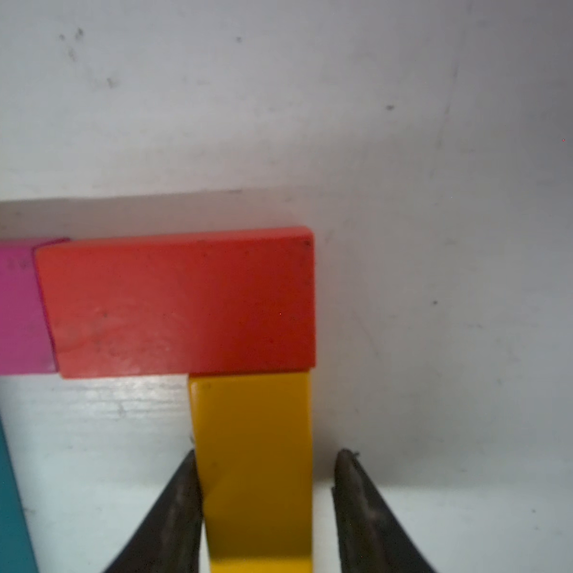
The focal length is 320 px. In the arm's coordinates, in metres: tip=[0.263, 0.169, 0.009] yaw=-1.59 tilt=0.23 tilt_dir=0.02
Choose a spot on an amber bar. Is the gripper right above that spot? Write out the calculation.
Amber bar: pixel (255, 471)
Spot straight below the gripper: (278, 471)
Offset right in the image ≈ -0.006 m
Offset up in the image ≈ 0.010 m
Image right, in the arm's axes = (cos(yaw), sin(yaw)) = (cos(-1.59), sin(-1.59)) = (-0.019, -1.000)
Image up, in the arm's axes = (-sin(yaw), cos(yaw)) = (1.000, -0.019)
Move = offset right * image right + offset up * image up = -0.006 * (-0.019, -1.000) + 0.010 * (1.000, -0.019) = (0.010, 0.006) m
Goal = tip + move = (0.263, 0.169) + (0.010, 0.006) = (0.273, 0.175) m
Length of the move = sqrt(0.010^2 + 0.006^2) = 0.012 m
Lined up (within 0.02 m)? 0.012 < 0.02, so yes
